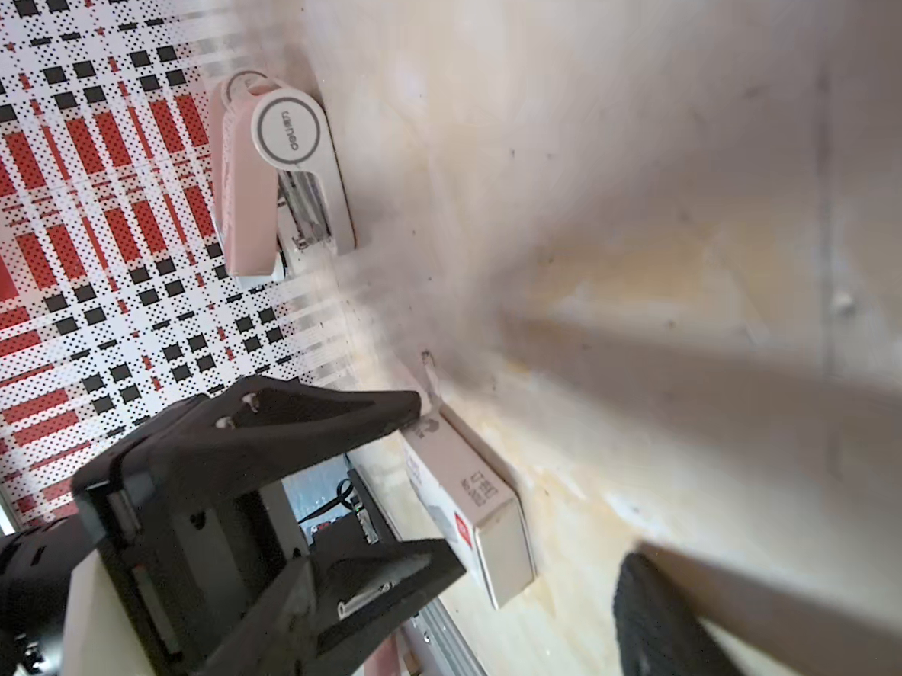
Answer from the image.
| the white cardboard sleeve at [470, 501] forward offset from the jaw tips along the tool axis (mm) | 43 |
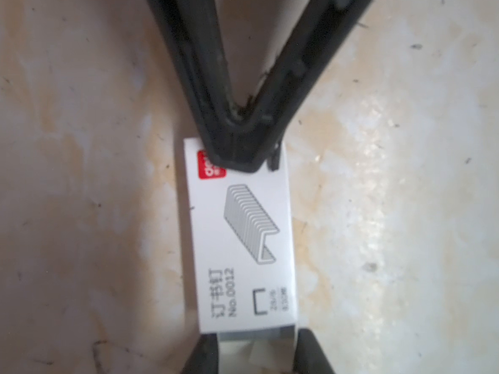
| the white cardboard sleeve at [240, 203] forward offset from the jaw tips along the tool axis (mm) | 13 |
